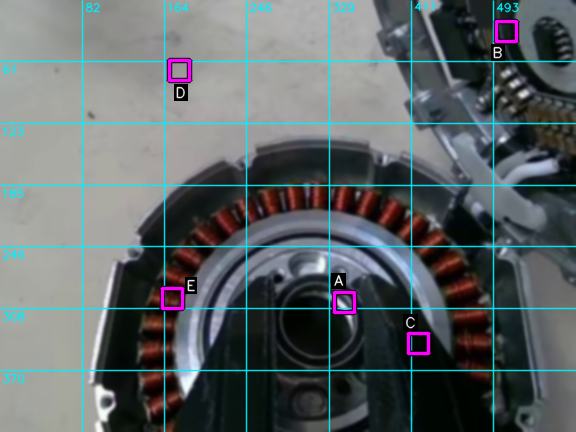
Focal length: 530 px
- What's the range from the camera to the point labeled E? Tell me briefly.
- Maybe 11.5 centimetres.
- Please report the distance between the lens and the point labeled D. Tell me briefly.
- Looks like 17.8 centimetres.
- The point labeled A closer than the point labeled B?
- No.
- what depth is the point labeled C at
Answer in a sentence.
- It's roughly 7.9 centimetres from the lens.
